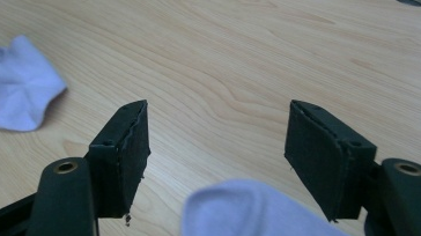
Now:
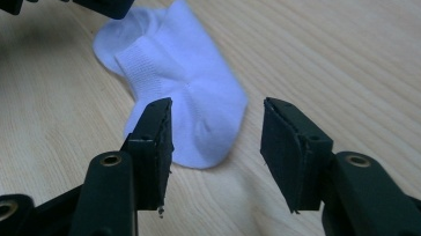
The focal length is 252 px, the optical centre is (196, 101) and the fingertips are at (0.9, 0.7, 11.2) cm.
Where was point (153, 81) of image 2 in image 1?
[1, 87]
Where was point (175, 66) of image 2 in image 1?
[15, 75]
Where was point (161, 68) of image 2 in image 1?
[5, 78]
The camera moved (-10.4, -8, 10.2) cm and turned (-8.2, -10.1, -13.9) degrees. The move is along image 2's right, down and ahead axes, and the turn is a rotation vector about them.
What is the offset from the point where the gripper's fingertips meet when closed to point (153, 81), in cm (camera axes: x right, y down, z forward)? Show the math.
Same point in image 1: (1, 87)
Lens distortion: small
With the camera's turn undone = (1, 87) rotated by (8.2, 10.1, 13.9) degrees = (72, 16)
Disparity in x = 72 − 153 = -81 px
Pixels from centre = 72 − 196 = -124 px
Depth = (focal length × move right − pixels from centre × move ahead) / disparity = (252 × (-10.4) − (-124) × 10.2) / (-81) = (-2620.8 − (-1264.8)) / (-81) = -1356 / (-81) = 16.7 cm
Right of the camera = (x − centre x) × depth / focal length = (153 − 196) × 16.7 / 252 = -2.8 cm
Down from the camera = (y − centre y) × depth / focal length = (81 − 101) × 16.7 / 252 = -1.3 cm
Offset = (right, down, depth) − fingertips = (-2.8, -1.3, 16.7) − (0.9, 0.7, 11.2) = (-3.7, -2.0, 5.5) cm
Between the fingers? no
